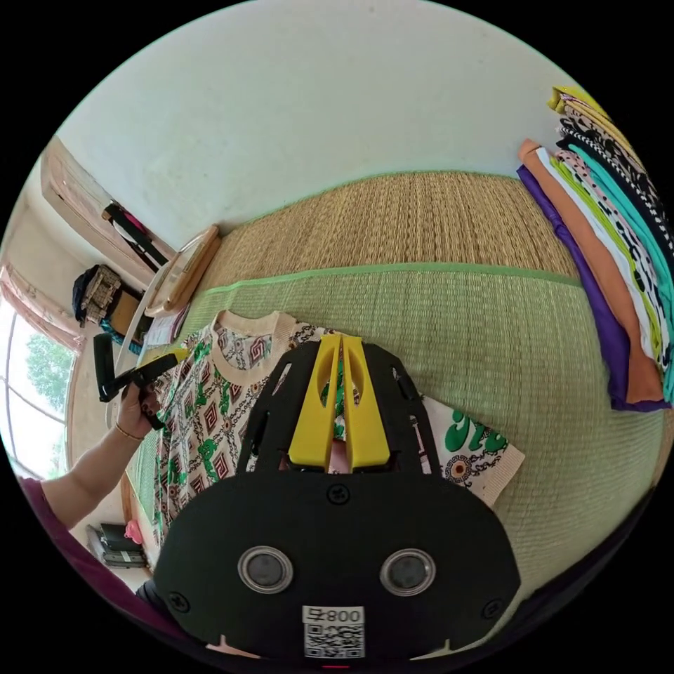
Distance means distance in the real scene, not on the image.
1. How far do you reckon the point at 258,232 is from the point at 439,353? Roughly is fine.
~0.51 m
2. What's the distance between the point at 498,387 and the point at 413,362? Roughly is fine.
I'd say 0.09 m.
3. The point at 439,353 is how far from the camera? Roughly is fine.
0.18 m, roughly.
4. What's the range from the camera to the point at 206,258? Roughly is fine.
I'd estimate 0.51 m.
